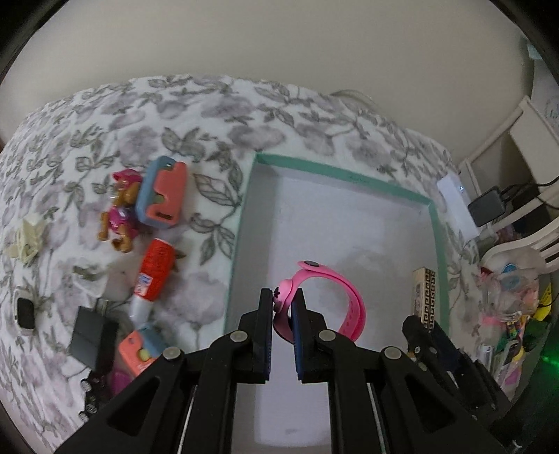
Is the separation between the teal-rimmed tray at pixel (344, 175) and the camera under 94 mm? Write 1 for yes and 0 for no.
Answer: 0
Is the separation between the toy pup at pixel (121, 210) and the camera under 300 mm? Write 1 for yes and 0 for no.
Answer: 1
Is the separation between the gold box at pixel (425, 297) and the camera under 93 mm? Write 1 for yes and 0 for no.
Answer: 0
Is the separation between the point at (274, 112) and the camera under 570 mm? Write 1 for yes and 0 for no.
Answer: 1
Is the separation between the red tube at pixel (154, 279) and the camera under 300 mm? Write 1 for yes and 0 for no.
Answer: 1
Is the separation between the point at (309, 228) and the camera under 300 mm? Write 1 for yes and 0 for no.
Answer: 1
